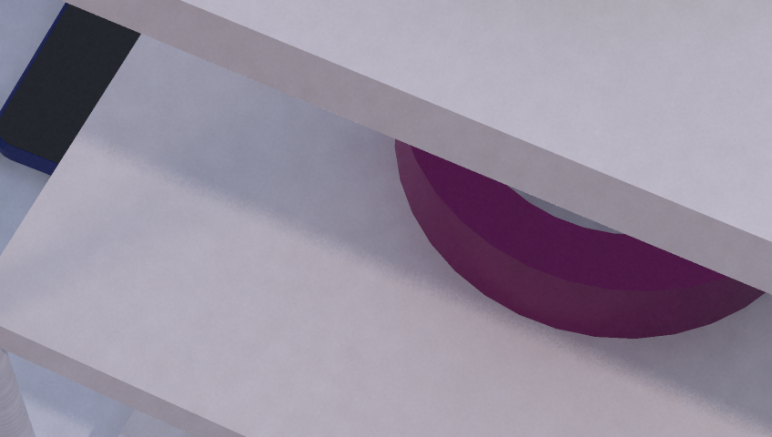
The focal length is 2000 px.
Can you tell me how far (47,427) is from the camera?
62.6cm

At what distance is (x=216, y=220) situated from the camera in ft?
1.51

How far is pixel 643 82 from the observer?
288mm

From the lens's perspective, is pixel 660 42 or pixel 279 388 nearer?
pixel 660 42

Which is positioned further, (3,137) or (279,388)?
(3,137)

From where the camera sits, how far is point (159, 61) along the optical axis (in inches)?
18.96

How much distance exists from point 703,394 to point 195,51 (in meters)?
0.18

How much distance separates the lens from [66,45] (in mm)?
685

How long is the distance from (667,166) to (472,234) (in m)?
0.16

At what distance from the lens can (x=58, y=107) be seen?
26.48 inches

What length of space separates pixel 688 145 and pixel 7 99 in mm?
428

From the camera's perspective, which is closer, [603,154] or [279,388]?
[603,154]

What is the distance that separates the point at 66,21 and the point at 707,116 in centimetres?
43.6

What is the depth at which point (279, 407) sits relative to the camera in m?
0.44

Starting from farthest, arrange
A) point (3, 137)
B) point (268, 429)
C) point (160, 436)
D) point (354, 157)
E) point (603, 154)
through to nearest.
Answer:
point (3, 137), point (160, 436), point (354, 157), point (268, 429), point (603, 154)

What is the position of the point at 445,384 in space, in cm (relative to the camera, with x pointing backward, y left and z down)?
(-44.3, -1.3, 3.7)

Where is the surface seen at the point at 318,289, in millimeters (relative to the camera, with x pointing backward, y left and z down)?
(-453, 15, 16)

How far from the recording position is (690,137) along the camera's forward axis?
11.18 inches

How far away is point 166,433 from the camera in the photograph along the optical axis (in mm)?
611

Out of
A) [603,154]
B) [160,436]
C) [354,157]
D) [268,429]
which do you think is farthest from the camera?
[160,436]

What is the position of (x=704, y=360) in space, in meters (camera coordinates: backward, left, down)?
(-0.448, -0.071, 0.032)

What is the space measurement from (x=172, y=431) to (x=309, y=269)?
17.2 cm

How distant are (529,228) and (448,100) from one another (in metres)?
0.15
